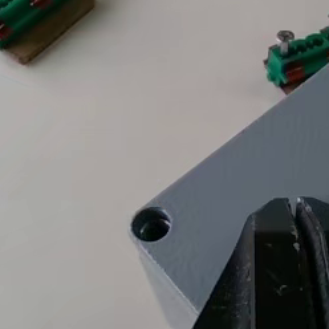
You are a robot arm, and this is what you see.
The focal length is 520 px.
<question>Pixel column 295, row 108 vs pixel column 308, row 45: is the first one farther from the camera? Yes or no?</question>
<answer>no</answer>
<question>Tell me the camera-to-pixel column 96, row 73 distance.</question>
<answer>21.3 centimetres</answer>
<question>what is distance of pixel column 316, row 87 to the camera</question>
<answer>12.4 centimetres</answer>
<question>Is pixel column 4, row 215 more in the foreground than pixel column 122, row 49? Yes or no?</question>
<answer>yes</answer>
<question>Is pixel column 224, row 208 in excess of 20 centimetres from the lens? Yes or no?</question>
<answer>no</answer>
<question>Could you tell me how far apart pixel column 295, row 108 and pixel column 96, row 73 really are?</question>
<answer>11.0 centimetres</answer>
